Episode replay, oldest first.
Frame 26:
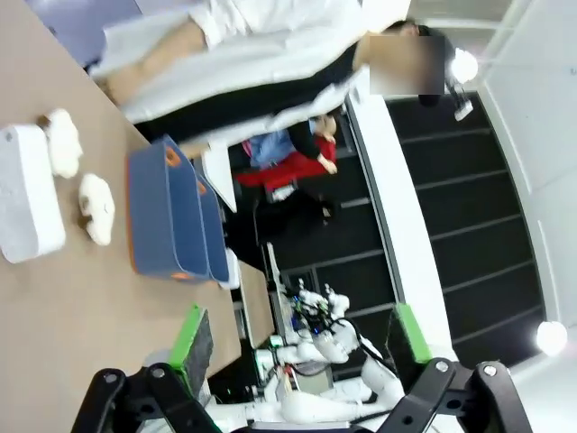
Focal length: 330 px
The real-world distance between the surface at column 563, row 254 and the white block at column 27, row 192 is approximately 5.26 metres.
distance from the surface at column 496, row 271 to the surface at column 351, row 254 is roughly 2.27 metres
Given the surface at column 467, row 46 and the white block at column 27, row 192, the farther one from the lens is the surface at column 467, row 46.
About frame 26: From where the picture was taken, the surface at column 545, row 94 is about 3.03 metres away.
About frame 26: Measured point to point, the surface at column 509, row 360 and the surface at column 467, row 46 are 4.71 metres apart.
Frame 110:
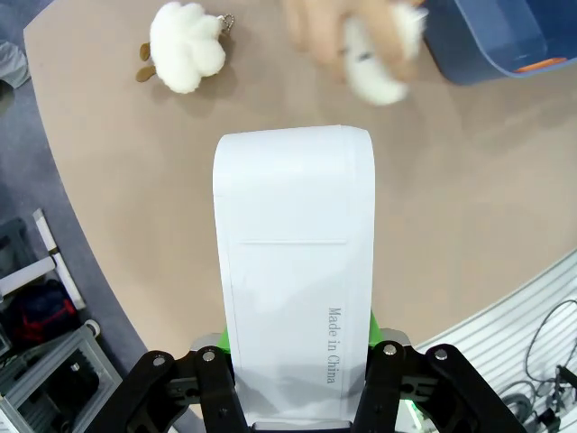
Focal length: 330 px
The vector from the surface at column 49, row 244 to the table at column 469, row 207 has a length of 1.56 metres.
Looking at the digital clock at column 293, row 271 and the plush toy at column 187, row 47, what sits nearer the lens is the digital clock.
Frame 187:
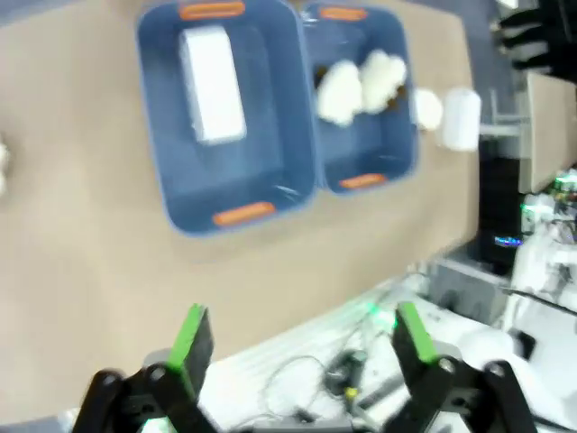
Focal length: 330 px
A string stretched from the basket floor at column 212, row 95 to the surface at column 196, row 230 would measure 0.16 metres.
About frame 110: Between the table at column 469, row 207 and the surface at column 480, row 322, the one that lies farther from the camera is the surface at column 480, row 322.
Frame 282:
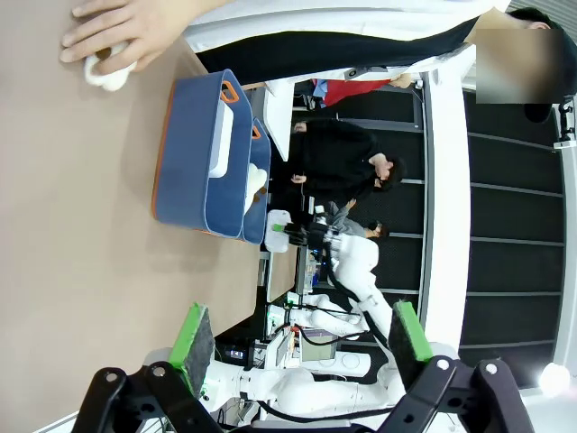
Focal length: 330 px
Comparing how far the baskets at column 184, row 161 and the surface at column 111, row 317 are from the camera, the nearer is the surface at column 111, row 317.
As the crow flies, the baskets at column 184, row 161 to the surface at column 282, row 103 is 1.14 metres.
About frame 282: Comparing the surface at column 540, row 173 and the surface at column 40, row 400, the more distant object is the surface at column 540, row 173.
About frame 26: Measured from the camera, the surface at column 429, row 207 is 4.40 metres away.
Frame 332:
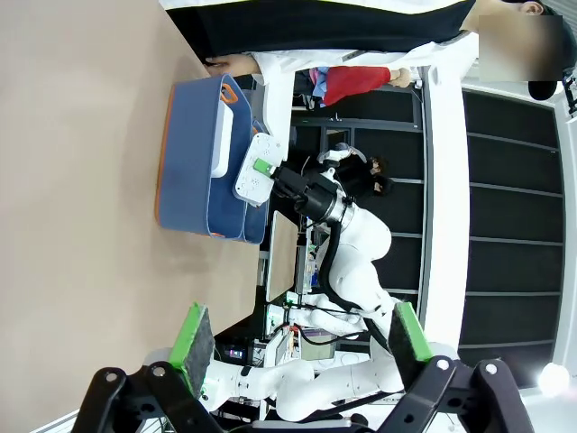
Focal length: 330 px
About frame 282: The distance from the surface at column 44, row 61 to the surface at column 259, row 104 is 1.07 metres.
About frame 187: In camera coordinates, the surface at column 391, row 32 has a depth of 0.48 metres.
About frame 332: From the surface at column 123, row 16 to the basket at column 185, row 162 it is 0.24 metres.
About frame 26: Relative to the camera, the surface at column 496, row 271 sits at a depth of 4.15 metres.
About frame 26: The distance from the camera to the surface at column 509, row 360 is 3.85 metres.
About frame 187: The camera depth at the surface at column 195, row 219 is 0.40 metres.
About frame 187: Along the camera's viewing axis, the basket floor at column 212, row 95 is 0.35 metres out.
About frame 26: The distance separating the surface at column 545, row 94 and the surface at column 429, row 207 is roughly 2.36 metres.
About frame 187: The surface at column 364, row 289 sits 0.68 metres from the camera.
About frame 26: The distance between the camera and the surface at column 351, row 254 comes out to 4.46 metres.
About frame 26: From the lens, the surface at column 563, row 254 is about 3.44 metres away.
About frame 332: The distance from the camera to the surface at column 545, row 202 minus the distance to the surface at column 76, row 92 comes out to 3.50 metres.
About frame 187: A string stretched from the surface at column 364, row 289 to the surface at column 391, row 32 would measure 0.51 metres.
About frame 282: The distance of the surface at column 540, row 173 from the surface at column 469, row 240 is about 1.67 metres.
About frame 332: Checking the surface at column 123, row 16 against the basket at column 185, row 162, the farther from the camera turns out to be the basket at column 185, row 162.
